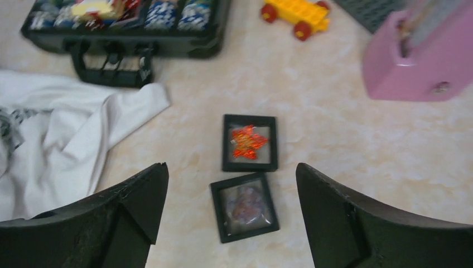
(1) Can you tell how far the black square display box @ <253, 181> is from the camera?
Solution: Close to 11.8 in.
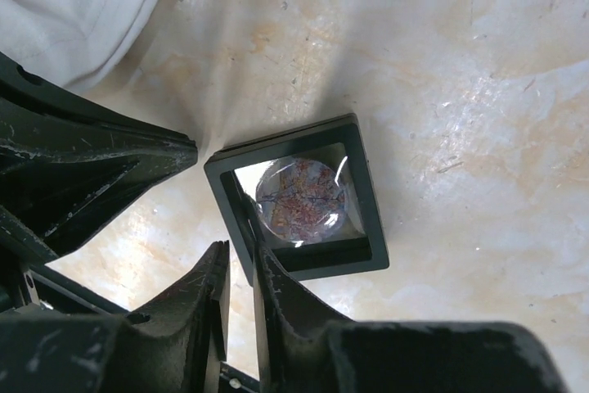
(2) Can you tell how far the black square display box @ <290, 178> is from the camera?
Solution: Close to 6.4 in.
